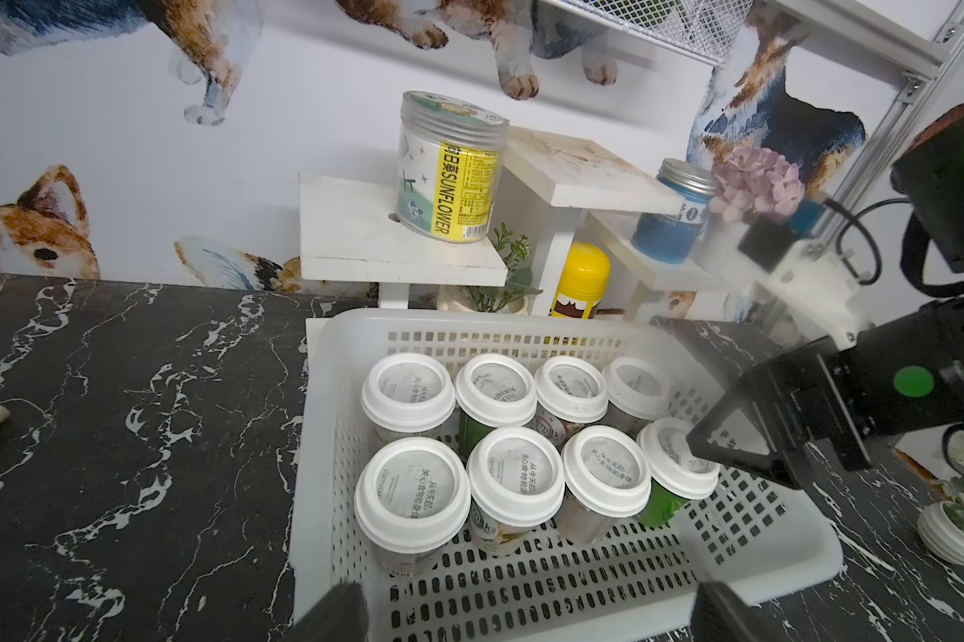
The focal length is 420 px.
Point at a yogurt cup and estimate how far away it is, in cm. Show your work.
Position in the image: (414, 486)
Opposite edges: (363, 470), (453, 535)
Span in pixels = sqrt((453 - 363)**2 + (535 - 470)**2) = 111 px
Actual span ~ 6.6 cm
Depth = focal length * actual span / span in pixels = 420 * 6.6 / 111 = 25.0 cm
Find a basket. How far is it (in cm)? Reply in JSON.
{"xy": [489, 619], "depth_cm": 29.2}
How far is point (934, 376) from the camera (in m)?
0.22
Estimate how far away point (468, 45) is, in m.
0.44
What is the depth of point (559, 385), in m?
0.38
